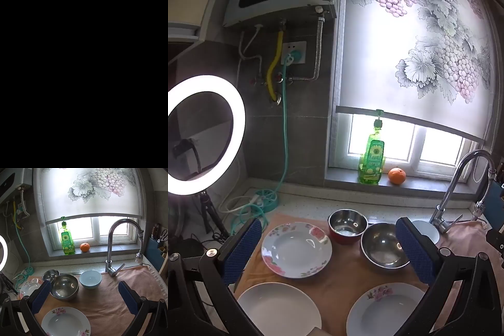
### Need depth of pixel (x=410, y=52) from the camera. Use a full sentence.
Along the camera's viewing axis, pixel (x=410, y=52) is 43.9 centimetres out.

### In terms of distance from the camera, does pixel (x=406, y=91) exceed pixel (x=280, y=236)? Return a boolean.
True

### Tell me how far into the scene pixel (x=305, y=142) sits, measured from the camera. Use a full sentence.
The distance between the lens and pixel (x=305, y=142) is 56.6 centimetres.

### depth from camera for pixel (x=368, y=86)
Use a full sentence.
The depth of pixel (x=368, y=86) is 52.1 centimetres.

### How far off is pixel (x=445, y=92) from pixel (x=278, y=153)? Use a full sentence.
Measured point to point, pixel (x=278, y=153) and pixel (x=445, y=92) are 73.5 centimetres apart.

